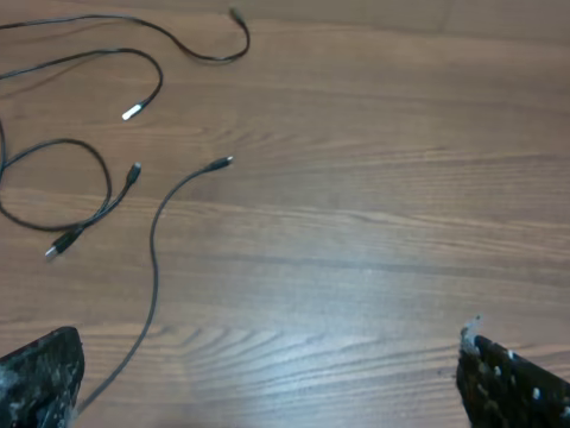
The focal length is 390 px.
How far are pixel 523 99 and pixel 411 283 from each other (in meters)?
0.400

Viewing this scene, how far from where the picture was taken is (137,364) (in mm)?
417

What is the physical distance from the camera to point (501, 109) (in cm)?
63.2

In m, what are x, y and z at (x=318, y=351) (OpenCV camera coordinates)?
(0.038, 0.157, 0.442)

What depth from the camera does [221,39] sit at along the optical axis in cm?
64.7

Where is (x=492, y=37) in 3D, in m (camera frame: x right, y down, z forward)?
(0.379, -0.323, 0.709)

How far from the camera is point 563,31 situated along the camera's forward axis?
0.700 m

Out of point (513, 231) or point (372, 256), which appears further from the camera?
point (513, 231)

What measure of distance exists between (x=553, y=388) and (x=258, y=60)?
0.640 m

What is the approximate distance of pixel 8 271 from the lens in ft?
1.468

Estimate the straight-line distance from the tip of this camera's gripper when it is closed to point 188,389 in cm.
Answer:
36.7

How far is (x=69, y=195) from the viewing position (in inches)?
19.56

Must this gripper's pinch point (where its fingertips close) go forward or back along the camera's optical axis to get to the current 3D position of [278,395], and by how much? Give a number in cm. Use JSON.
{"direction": "forward", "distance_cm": 32.3}

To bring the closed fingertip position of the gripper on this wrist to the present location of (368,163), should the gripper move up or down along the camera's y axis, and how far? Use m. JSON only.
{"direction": "up", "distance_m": 0.107}

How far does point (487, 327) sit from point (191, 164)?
0.434m

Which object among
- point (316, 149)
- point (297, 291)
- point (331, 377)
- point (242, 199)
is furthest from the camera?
point (316, 149)

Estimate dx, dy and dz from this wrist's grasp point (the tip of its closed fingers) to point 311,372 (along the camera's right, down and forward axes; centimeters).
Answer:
(3.3, 14.4, 33.6)

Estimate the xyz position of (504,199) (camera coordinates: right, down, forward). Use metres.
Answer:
(0.313, -0.021, 0.556)

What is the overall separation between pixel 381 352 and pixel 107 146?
0.451 m

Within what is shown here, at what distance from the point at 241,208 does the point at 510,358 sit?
447mm

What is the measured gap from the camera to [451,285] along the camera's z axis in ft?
1.613

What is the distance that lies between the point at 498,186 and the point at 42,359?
610 mm

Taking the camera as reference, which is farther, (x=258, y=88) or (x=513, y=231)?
(x=258, y=88)

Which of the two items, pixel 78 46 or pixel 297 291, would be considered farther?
pixel 78 46

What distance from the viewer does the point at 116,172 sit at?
51.8 centimetres

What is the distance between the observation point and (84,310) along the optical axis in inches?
17.17

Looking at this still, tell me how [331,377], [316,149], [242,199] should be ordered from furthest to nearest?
[316,149] > [242,199] > [331,377]
